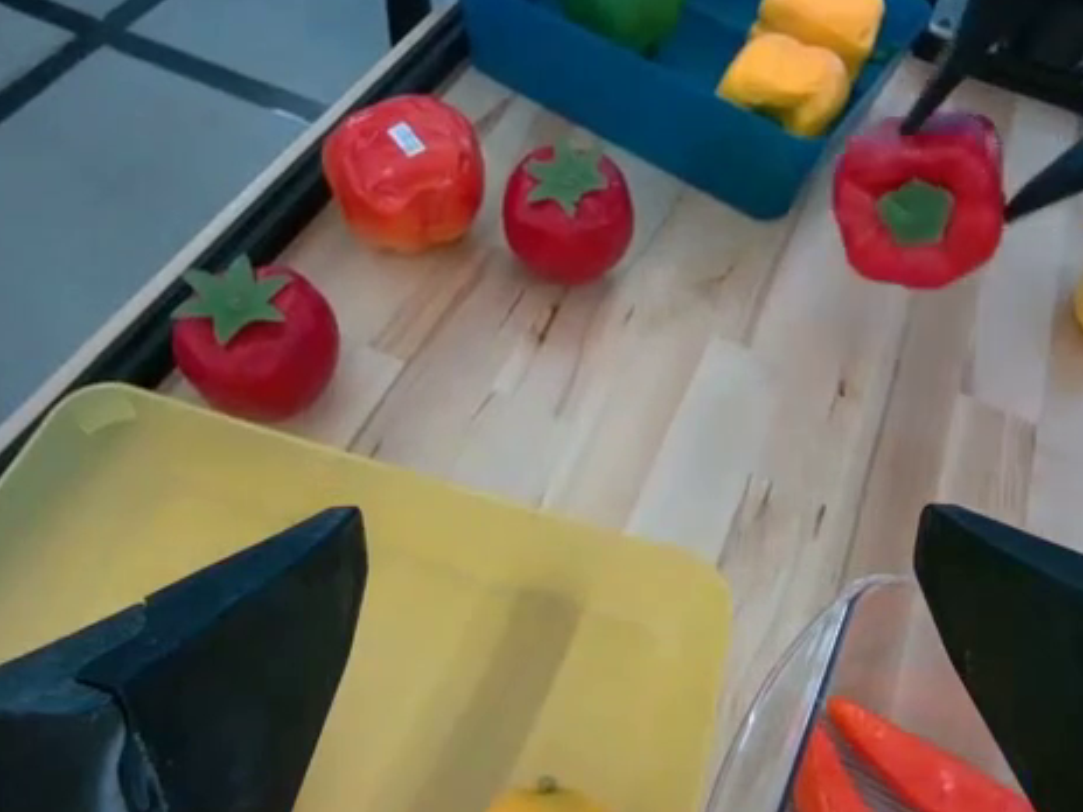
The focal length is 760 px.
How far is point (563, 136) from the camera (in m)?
0.475
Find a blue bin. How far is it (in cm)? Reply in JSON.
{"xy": [645, 101], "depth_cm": 42.8}
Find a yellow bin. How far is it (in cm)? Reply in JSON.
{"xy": [547, 624], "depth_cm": 31.6}
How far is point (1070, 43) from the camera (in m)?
0.529
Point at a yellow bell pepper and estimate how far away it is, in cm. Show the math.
Pixel: (785, 80)
Edges: (739, 54), (841, 107)
Apparent size = sqrt((841 - 739)^2 + (107 - 54)^2) = 115 px
Real size: about 6.4 cm
Depth = focal length * real size / apparent size = 760 * 6.4 / 115 = 42.3 cm
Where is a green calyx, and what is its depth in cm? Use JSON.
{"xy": [229, 299], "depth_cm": 30.8}
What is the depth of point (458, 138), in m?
0.379
